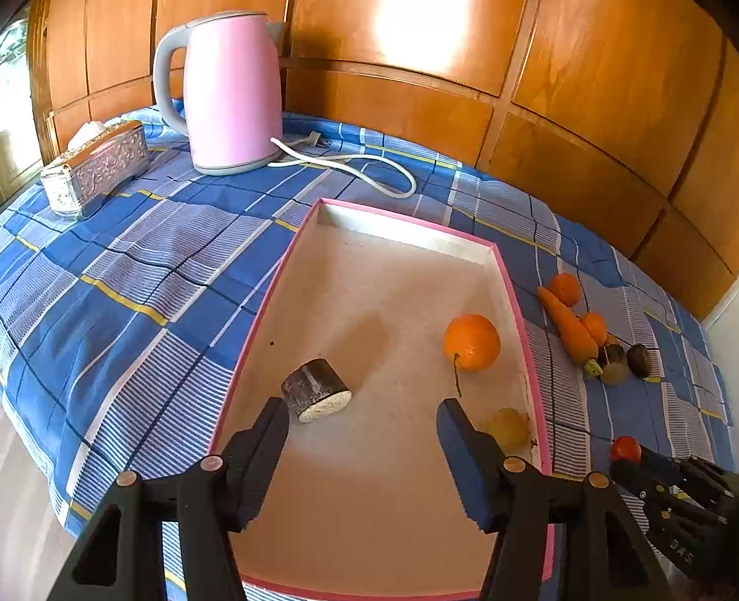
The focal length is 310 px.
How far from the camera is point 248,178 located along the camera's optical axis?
0.370m

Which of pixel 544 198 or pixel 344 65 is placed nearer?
pixel 344 65

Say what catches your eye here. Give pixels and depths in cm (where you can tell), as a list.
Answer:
- pink kettle (232, 91): 29.8 cm
- silver tissue box (97, 166)
- pink-rimmed tray (505, 278): 26.2 cm
- yellowish fruit (509, 428): 16.7 cm
- white cord (364, 166)

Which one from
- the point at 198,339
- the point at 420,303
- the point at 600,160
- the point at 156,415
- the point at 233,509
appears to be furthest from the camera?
the point at 600,160

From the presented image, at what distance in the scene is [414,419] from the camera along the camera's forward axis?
18.1 cm

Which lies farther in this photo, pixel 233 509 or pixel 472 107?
pixel 472 107

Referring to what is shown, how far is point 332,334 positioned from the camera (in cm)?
21.5

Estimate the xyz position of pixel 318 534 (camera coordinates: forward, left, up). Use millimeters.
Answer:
(123, 26, -121)

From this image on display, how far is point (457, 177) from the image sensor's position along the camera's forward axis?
484mm

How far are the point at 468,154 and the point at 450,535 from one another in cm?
53.2

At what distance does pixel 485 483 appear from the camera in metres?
0.066

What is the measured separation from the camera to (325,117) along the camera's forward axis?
0.485 metres

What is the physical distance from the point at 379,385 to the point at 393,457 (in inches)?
1.92

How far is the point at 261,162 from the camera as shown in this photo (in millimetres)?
387

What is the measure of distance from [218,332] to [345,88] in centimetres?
46.4

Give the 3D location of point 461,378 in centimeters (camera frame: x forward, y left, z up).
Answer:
(20.9, -6.7, -5.6)

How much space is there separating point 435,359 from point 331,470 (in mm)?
109

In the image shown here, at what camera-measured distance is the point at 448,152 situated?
481mm
